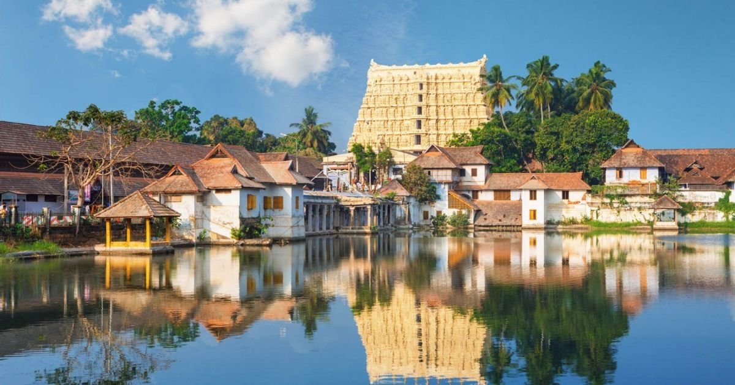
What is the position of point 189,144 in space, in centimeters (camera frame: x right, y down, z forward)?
(-1225, -327, 5059)

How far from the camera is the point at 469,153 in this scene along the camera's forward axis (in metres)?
66.4

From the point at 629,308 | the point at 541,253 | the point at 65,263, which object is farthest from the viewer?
the point at 541,253

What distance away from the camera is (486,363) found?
11961 mm

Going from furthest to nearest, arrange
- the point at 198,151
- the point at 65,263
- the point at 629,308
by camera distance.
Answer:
the point at 198,151 > the point at 65,263 > the point at 629,308

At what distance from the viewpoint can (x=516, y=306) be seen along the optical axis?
16953 millimetres

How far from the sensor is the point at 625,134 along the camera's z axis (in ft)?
215

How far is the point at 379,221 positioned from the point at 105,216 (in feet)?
101

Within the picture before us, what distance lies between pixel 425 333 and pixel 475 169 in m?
52.4

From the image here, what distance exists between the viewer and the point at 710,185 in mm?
59750

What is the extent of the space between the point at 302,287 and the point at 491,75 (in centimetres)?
6247

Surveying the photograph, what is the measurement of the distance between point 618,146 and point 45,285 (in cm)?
5645

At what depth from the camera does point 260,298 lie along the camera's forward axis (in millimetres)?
17969

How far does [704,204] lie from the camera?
58375 millimetres

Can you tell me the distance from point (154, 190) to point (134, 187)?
6435 millimetres

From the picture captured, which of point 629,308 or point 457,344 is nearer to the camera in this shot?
point 457,344

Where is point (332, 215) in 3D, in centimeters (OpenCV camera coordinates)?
(-245, 162, 5200)

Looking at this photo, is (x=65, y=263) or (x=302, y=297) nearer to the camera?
(x=302, y=297)

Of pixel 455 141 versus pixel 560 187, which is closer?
pixel 560 187

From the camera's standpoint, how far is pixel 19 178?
3594 centimetres

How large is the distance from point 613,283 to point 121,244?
774 inches

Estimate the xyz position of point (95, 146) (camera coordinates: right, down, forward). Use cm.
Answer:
(-1454, -244, 3925)

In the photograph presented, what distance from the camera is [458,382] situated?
11109 millimetres
